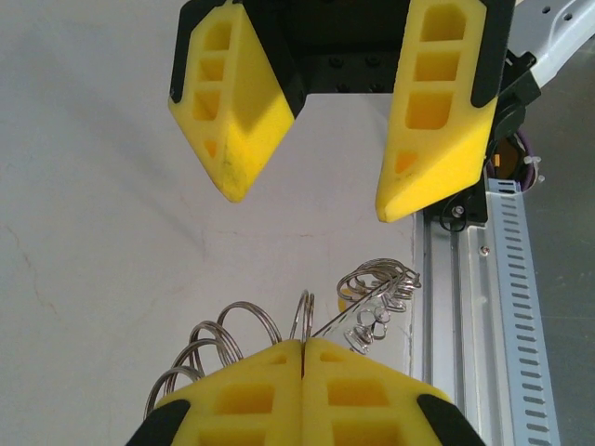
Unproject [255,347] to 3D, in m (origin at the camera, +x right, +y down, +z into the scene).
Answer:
(-0.040, 0.116, 0.340)

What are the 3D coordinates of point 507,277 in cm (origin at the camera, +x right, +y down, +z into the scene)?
(22.1, 5.8, 38.3)

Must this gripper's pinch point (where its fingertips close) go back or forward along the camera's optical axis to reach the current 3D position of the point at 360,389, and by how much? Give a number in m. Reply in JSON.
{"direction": "back", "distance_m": 0.022}

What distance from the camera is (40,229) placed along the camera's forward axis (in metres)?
0.39

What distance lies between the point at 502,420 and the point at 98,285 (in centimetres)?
39.7

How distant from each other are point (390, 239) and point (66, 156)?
1.289 feet

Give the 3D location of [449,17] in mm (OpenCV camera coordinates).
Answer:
(41, -55, 98)

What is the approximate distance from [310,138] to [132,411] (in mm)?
346

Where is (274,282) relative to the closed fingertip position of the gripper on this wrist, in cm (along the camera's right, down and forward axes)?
(-2.5, 2.5, 27.7)

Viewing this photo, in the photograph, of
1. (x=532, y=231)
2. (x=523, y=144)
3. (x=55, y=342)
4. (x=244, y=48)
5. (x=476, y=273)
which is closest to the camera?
(x=244, y=48)

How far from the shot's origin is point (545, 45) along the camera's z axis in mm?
297

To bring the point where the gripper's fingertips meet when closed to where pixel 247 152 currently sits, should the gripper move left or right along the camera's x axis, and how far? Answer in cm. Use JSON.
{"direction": "left", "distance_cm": 1.9}

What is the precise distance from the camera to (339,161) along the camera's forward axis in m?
0.45

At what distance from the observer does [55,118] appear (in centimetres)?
46.4

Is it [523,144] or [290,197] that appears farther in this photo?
[523,144]

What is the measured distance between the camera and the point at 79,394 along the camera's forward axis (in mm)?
315

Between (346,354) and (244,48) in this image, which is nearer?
(346,354)

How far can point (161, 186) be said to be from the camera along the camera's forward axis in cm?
42.1

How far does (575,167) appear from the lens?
0.46 metres

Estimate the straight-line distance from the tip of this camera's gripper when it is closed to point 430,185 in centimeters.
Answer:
5.6

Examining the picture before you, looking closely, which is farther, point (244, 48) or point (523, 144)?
point (523, 144)

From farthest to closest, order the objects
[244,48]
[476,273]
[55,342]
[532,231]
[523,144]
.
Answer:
1. [523,144]
2. [532,231]
3. [476,273]
4. [55,342]
5. [244,48]

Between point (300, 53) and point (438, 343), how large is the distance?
0.985ft

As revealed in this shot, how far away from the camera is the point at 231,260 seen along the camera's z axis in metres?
0.38

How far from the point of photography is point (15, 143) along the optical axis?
1.453ft

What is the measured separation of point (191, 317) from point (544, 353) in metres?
0.34

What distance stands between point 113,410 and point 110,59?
1.519ft
